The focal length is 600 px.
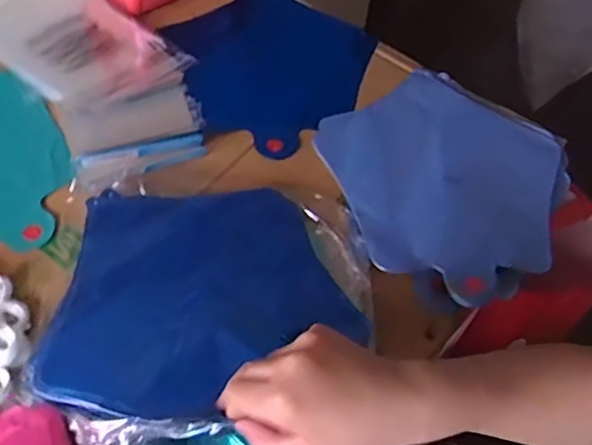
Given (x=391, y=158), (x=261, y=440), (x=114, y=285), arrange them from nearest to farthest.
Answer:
(x=261, y=440)
(x=114, y=285)
(x=391, y=158)

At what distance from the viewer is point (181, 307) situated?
17.88 inches

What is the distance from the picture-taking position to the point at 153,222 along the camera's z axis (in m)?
0.499

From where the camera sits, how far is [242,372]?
362 mm

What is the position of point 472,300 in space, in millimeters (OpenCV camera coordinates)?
(149, 66, 507)

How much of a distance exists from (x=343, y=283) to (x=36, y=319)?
0.819 ft

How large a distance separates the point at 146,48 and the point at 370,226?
31.0 centimetres

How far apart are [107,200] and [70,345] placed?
0.132 metres

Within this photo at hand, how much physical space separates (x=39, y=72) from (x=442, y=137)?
0.419 metres

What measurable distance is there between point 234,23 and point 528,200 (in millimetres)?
439

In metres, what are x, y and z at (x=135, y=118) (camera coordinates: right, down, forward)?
(-0.155, -0.100, 0.577)

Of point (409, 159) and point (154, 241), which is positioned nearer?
point (154, 241)

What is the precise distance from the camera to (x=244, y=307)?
46.8cm

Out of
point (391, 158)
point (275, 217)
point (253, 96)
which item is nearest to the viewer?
point (275, 217)

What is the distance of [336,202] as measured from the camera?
56.2cm

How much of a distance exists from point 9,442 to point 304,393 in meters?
0.216

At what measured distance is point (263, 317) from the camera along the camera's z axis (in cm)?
46.3

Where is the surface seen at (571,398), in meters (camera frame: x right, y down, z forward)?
(0.190, 0.122, 0.414)

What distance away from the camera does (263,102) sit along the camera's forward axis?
0.870 m

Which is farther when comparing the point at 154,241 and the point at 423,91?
the point at 423,91

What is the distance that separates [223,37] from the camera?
31.93 inches

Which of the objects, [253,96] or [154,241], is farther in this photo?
[253,96]

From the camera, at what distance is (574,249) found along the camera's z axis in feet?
2.705
